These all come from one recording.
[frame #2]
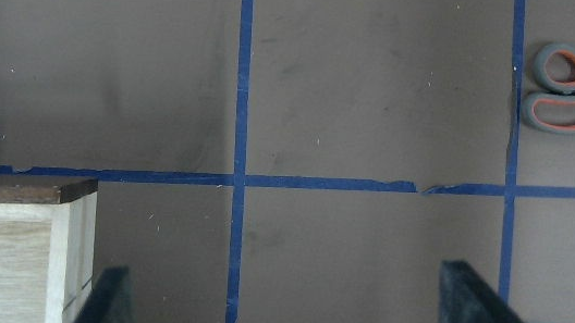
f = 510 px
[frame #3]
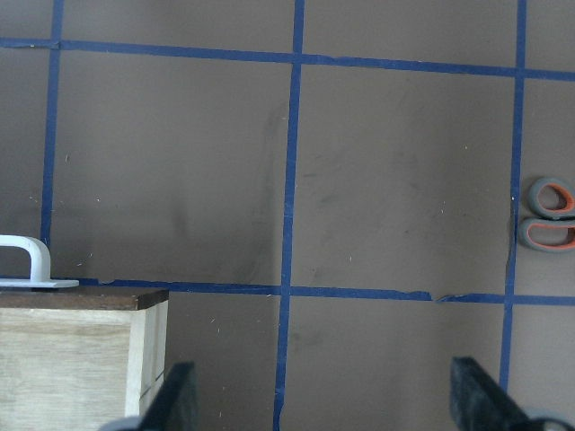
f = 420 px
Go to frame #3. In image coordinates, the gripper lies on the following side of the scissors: left.
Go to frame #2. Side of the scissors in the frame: right.
